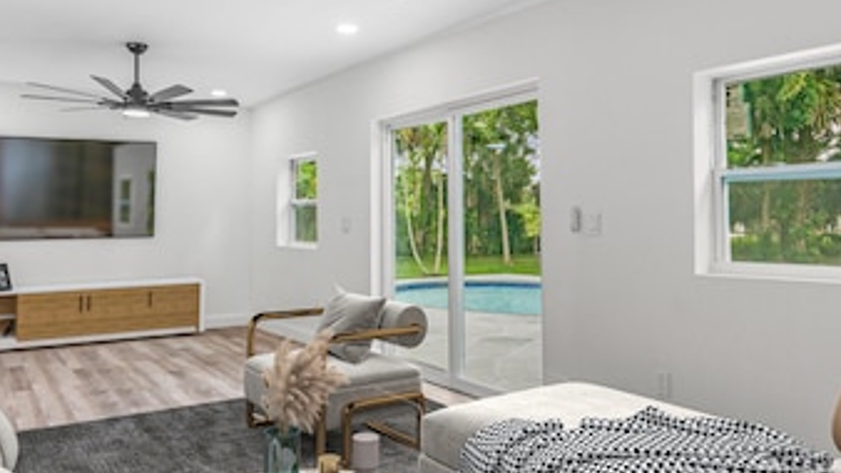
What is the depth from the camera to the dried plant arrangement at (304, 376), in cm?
215.6
